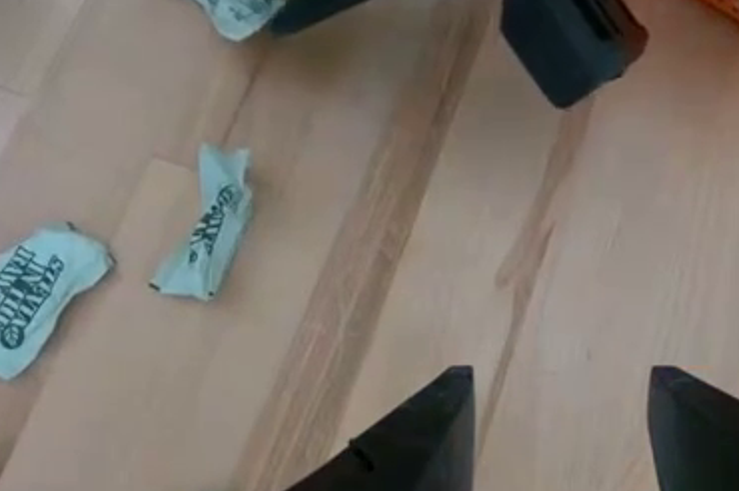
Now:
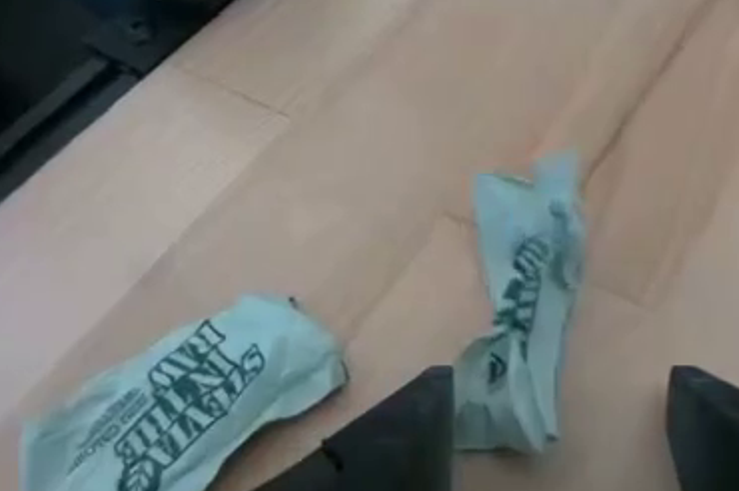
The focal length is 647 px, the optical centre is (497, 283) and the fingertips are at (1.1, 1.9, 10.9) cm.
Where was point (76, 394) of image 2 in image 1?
out of view
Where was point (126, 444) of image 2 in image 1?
out of view
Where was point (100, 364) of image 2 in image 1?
out of view
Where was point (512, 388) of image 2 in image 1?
[197, 270]
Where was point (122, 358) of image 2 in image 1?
out of view
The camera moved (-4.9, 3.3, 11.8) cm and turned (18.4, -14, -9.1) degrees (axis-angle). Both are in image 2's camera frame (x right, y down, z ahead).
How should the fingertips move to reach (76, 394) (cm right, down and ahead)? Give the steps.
In image 1: out of view, so can't triangulate
Depth ~ 11.8 cm
Right of the camera = (x - centre x) * depth / focal length = (76 - 497) * 11.8 / 647 = -7.7 cm
Down from the camera = (y - centre y) * depth / focal length = (394 - 283) * 11.8 / 647 = 2.0 cm
From the fingertips = (right, down, depth) - fingertips = (-7.7, 2.0, 11.8) - (1.1, 1.9, 10.9) = (-8.8, 0.1, 0.9) cm
Is that point where the fingertips would close? no
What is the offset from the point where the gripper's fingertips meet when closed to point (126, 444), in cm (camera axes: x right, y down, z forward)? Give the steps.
In image 1: out of view, so can't triangulate
Depth ~ 11.1 cm
Right of the camera = (x - centre x) * depth / focal length = (126 - 497) * 11.1 / 647 = -6.4 cm
Down from the camera = (y - centre y) * depth / focal length = (444 - 283) * 11.1 / 647 = 2.8 cm
From the fingertips = (right, down, depth) - fingertips = (-6.4, 2.8, 11.1) - (1.1, 1.9, 10.9) = (-7.5, 0.9, 0.2) cm
Is that point where the fingertips would close? no
